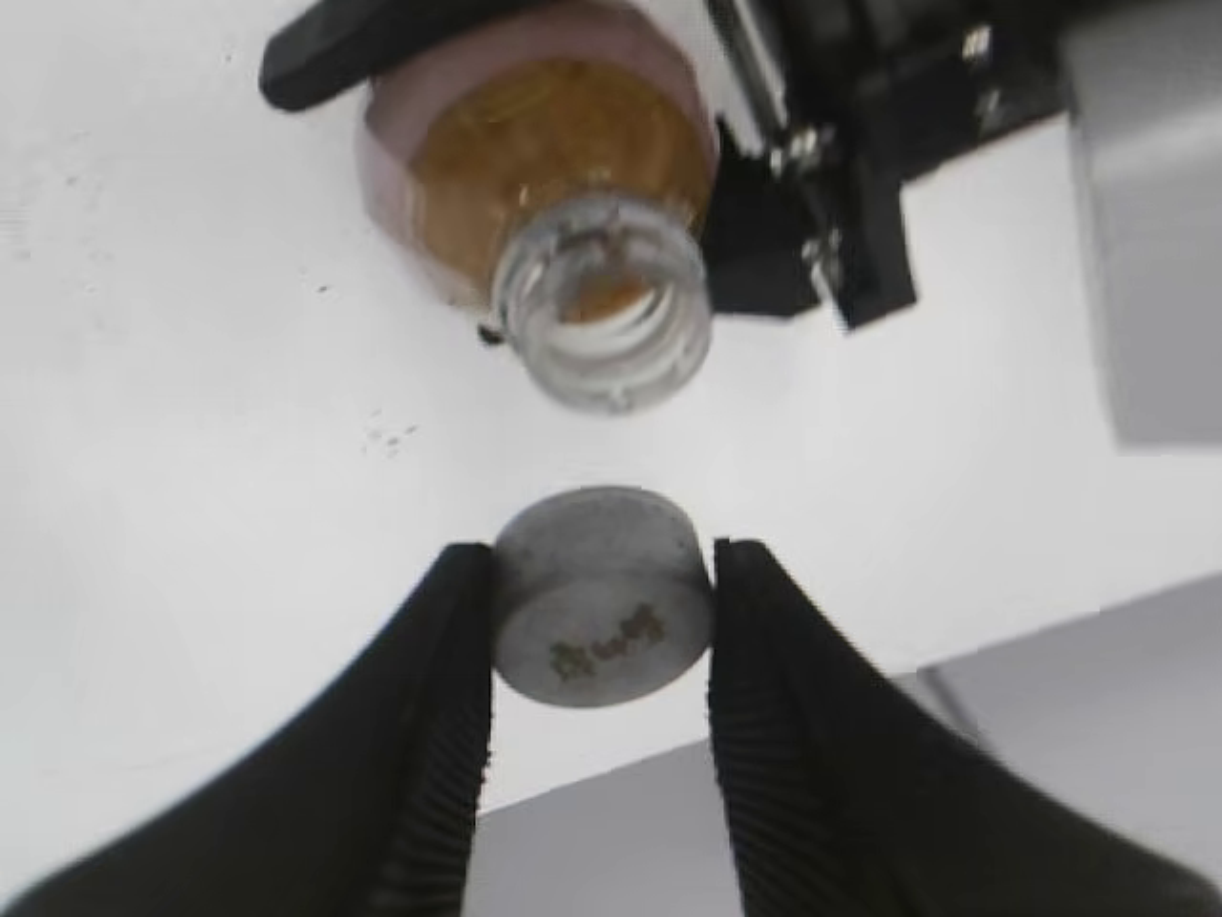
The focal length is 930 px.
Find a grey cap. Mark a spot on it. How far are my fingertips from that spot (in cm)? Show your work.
Where the fingertips would meet: pixel (606, 620), depth ≈ 12.1 cm
Grey cap: pixel (598, 595), depth ≈ 11.2 cm
Ahead = object depth - fingertip depth = 11.2 - 12.1 = -0.9 cm
Right of the fingertips ≈ -0.1 cm
Down from the fingertips ≈ -0.5 cm
Total distance = √(ahead² + right² + down²) = √((-0.9)² + (-0.1)² + (-0.5)²) = 1.0 cm
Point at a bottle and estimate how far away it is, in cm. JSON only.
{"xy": [545, 161], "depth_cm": 13.8}
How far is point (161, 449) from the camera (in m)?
0.361
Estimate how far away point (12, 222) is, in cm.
30.2
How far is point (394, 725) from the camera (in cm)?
7.9
